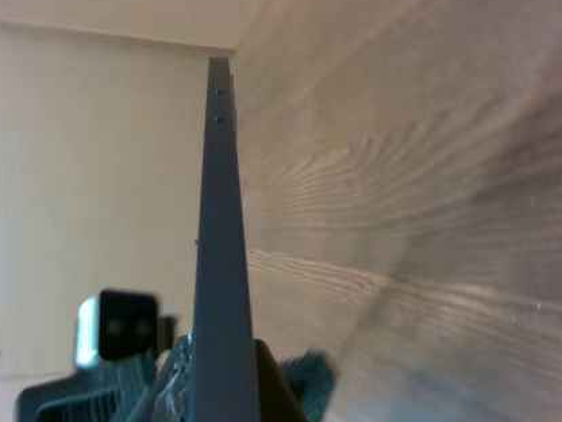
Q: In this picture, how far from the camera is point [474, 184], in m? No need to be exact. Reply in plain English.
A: Along the camera's viewing axis, point [474, 184] is 0.29 metres out.
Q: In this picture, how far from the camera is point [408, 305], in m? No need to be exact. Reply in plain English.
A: Along the camera's viewing axis, point [408, 305] is 0.36 metres out.
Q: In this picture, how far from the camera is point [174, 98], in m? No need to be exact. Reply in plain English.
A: Along the camera's viewing axis, point [174, 98] is 0.91 metres out.
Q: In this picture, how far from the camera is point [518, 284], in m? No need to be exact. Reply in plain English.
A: Along the camera's viewing axis, point [518, 284] is 0.27 metres out.
